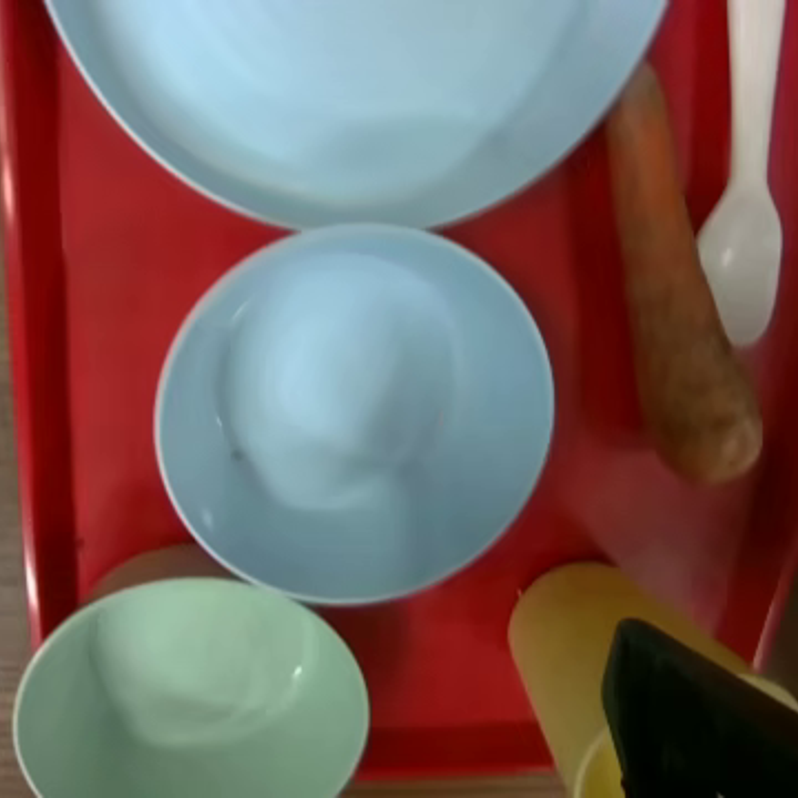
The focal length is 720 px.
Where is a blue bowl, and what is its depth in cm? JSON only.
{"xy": [357, 411], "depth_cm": 25.8}
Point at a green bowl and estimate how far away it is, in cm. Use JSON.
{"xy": [193, 699], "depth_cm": 29.1}
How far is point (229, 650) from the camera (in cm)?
28.4
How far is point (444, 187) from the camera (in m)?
0.229
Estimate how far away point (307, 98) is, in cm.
22.4
